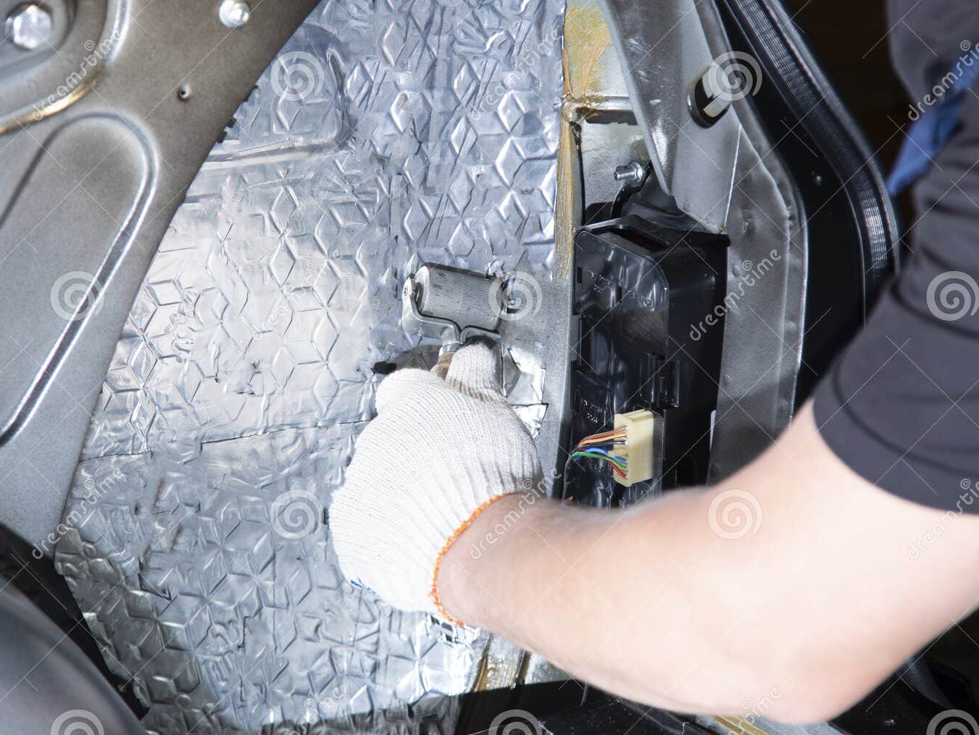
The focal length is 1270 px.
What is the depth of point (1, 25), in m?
0.661
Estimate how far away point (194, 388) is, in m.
0.764
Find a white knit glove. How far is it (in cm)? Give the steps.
Pixel: (428, 476)
Endpoints: (365, 586), (496, 350)
Size in pixels = sqrt((496 - 365)^2 + (586 - 350)^2) = 270 px
True size ≈ 14.9 cm
Distance = focal length * true size / size in pixels = 1270 * 14.9 / 270 = 70.1 cm
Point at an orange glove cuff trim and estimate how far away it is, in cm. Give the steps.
Pixel: (447, 549)
Endpoints: (435, 608), (493, 496)
Size in pixels = sqrt((493 - 435)^2 + (608 - 496)^2) = 126 px
True size ≈ 6.8 cm
Distance = focal length * true size / size in pixels = 1270 * 6.8 / 126 = 68.5 cm
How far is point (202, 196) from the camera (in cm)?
74.1
